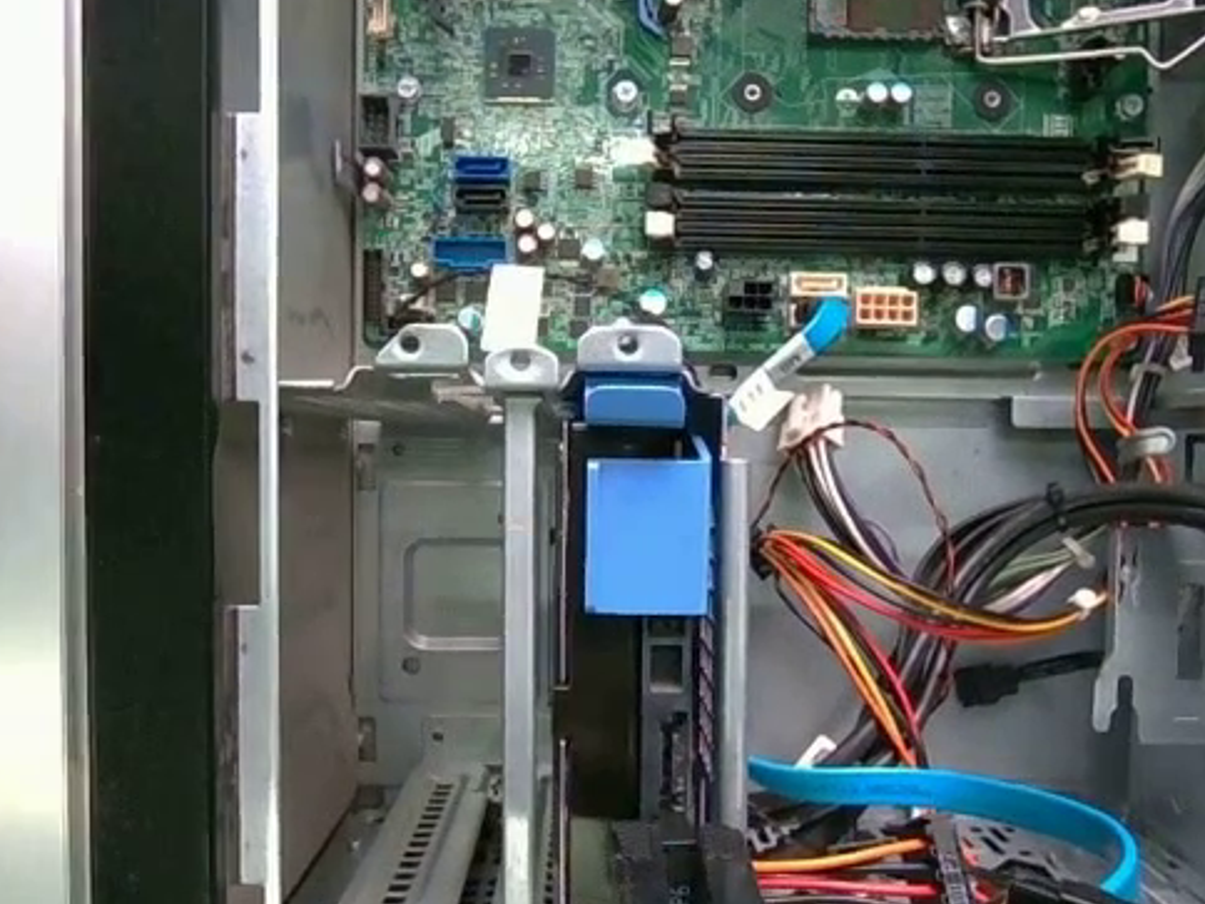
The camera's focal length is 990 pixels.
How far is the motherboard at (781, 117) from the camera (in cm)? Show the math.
Actual span ≈ 24.5 cm
Opposite edges: (357, 115), (1149, 120)
Apparent span = sqrt((1149 - 357)^2 + (120 - 115)^2) = 792 px
Distance from the camera = focal length * actual span / apparent span = 990 * 24.5 / 792 = 30.6 cm
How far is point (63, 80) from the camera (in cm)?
31.4
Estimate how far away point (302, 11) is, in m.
0.25
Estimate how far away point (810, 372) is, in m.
0.32
